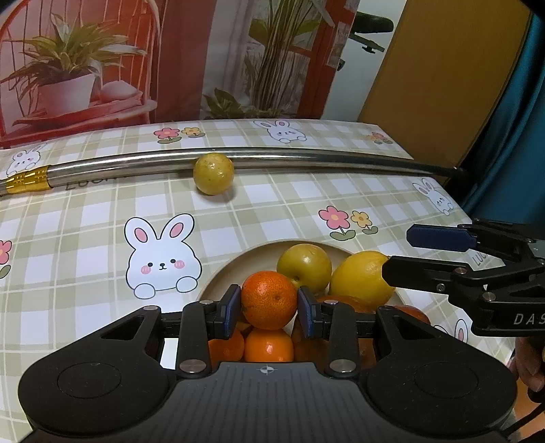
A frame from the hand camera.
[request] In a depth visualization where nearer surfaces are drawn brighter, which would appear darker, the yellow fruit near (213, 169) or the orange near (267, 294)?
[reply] The yellow fruit.
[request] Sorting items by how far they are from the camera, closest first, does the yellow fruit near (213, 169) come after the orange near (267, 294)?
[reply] Yes.
